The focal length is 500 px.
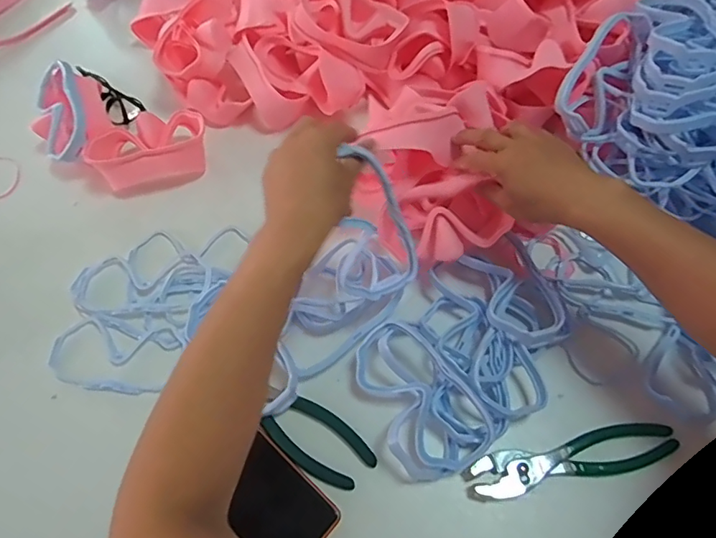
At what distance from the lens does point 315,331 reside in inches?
20.97

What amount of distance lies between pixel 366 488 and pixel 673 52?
1.728 ft

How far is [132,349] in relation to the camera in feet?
1.756

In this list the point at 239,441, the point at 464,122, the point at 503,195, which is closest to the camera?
the point at 239,441

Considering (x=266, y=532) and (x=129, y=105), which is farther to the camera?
(x=129, y=105)

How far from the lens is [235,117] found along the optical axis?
667 millimetres

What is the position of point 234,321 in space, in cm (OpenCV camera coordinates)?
(-8.2, 3.5, 33.0)

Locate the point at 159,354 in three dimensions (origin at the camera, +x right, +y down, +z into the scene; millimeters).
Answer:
(-210, 90, 528)

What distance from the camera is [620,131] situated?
1.759 feet

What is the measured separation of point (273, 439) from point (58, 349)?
0.256 metres

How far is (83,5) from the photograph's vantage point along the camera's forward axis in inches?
32.20

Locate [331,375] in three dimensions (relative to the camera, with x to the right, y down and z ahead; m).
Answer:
(-0.027, 0.110, 0.513)

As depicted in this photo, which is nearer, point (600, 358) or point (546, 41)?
point (600, 358)

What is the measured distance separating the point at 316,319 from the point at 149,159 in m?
0.295

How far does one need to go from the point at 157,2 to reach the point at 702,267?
2.475ft

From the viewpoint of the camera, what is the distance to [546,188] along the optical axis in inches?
16.73

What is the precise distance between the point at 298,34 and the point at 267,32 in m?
0.051

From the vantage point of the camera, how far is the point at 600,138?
1.801 feet

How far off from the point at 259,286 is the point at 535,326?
12.42 inches

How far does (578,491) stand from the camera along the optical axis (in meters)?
0.463

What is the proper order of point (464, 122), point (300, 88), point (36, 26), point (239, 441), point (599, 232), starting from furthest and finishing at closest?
point (36, 26), point (300, 88), point (464, 122), point (599, 232), point (239, 441)

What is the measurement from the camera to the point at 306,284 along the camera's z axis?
1.763 ft

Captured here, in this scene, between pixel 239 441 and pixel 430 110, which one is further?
pixel 430 110
